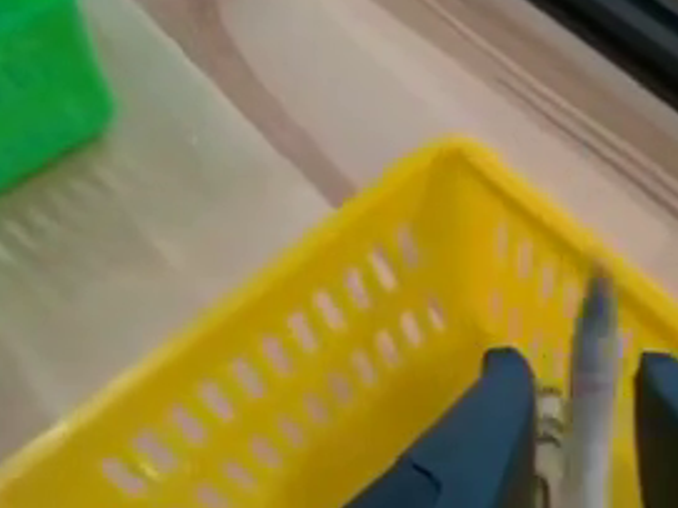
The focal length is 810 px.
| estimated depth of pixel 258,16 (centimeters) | 28.3 |
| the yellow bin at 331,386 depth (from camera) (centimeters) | 18.7 |
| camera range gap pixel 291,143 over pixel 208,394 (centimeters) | 8.4 |
